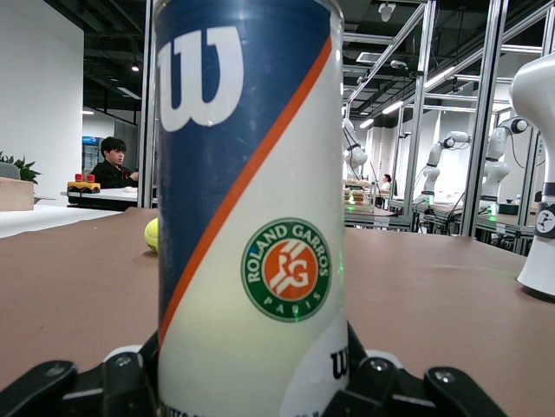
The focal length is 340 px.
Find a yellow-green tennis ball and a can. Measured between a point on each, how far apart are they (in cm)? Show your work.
Yellow-green tennis ball: pixel (151, 230), depth ~ 59.5 cm
Can: pixel (253, 329), depth ~ 9.0 cm
Difference across the image ~ 22.1 cm
Depth difference = 59.5 - 9.0 = 50.5 cm
Total distance = sqrt(difference across the image**2 + depth difference**2) = sqrt(22.1**2 + 50.5**2) = 55.1 cm
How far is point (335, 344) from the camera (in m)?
0.10
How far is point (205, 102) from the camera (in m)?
0.09
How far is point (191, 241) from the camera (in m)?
0.09
